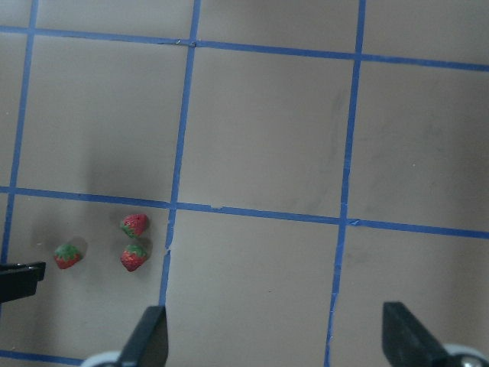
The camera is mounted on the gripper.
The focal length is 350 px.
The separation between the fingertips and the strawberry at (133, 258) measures 360 mm.
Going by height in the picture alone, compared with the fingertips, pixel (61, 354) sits lower.
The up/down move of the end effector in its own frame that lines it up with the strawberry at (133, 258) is 74 mm down.
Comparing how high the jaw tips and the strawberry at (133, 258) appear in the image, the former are lower.
